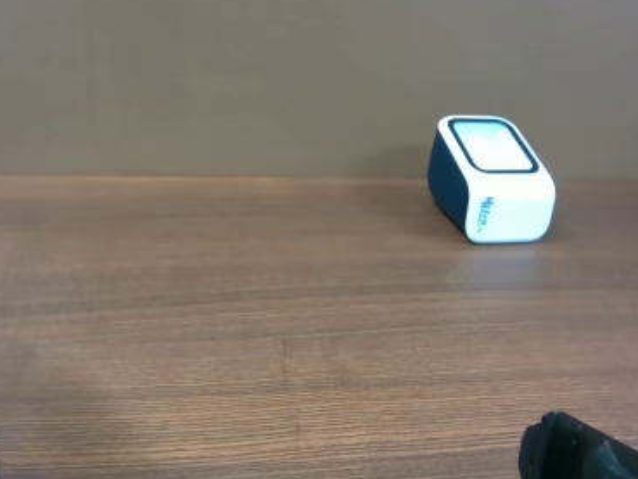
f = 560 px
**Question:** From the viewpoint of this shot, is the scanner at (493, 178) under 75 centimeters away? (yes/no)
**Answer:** Yes.

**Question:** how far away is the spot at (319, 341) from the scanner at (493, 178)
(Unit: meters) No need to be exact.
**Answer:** 0.24 meters.

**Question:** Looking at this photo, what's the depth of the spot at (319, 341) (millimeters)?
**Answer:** 391 millimeters.

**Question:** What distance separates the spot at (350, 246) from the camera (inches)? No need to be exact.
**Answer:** 20 inches.

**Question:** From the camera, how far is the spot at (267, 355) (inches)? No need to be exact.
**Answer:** 15 inches.

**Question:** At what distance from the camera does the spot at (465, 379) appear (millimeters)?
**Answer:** 375 millimeters.

